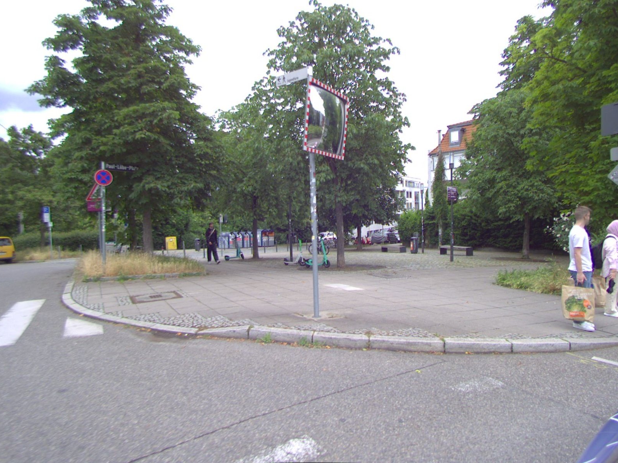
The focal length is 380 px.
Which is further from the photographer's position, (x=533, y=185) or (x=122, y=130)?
(x=533, y=185)

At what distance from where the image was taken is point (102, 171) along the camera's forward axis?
405 inches

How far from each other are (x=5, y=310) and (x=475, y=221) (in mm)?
27497

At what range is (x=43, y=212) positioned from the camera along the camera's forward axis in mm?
27315

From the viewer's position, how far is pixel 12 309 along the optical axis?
714 centimetres

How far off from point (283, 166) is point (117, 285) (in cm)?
640

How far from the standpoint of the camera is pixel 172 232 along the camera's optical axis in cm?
3905

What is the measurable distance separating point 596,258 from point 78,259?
12054 mm

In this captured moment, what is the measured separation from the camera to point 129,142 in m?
11.1

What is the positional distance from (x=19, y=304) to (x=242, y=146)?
7621 mm

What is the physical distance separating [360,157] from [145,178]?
21.7ft

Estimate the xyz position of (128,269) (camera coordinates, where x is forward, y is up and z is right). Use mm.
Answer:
(10549, -989, -4917)

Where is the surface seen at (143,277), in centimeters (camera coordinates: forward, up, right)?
(1050, -120, -449)

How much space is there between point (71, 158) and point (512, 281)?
1202 centimetres

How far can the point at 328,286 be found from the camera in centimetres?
852

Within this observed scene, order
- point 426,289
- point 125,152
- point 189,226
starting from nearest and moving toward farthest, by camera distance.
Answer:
point 426,289 < point 125,152 < point 189,226

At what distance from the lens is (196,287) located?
8.59 meters

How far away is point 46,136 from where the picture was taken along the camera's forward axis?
14.6 meters

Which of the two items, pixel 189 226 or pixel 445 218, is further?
pixel 189 226

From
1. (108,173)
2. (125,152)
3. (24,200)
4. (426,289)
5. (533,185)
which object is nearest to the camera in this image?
(426,289)

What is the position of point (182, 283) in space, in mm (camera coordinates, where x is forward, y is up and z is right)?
(9334, -1197, -3067)

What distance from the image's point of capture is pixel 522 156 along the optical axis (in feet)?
59.7

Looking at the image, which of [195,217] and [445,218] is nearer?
[445,218]
